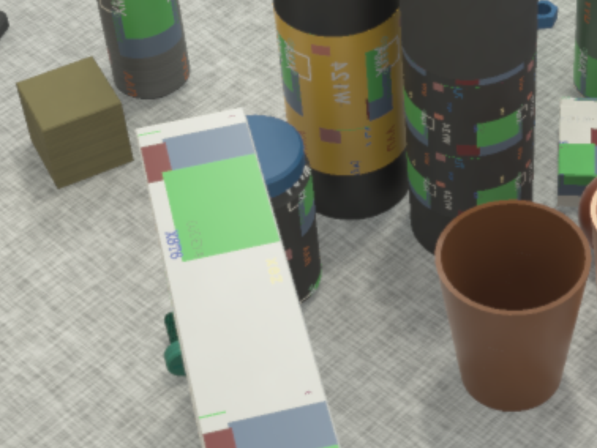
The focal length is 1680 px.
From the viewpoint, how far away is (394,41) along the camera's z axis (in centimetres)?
96.7

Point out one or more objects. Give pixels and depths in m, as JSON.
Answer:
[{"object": "cube", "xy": [75, 122], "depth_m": 1.061}]

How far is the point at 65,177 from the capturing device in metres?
1.087

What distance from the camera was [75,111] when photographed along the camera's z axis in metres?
1.064

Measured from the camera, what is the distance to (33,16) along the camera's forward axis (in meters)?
1.218

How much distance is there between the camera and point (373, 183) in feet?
3.387

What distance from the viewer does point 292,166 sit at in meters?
0.930

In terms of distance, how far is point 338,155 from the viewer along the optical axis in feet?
3.320
